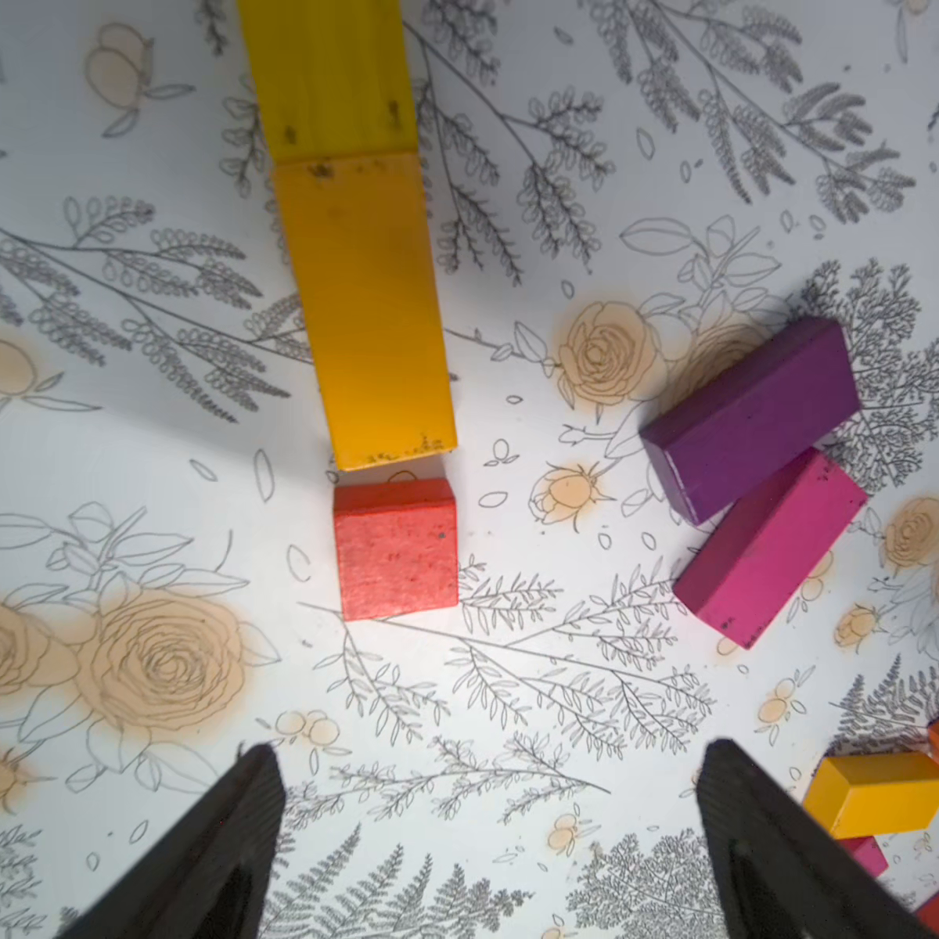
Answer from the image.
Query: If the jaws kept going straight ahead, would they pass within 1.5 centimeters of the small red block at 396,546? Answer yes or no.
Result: No.
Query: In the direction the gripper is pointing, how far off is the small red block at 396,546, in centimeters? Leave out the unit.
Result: 4.6
